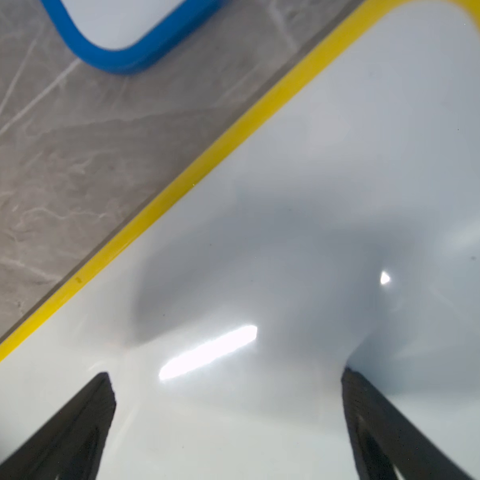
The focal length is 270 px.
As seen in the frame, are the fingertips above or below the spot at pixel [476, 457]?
above
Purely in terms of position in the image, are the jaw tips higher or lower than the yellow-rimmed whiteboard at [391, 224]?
lower
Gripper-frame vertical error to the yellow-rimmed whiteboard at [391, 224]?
up 0.053 m
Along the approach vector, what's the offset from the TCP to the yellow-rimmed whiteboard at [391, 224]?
approximately 0.016 m
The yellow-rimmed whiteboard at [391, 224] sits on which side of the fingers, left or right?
right
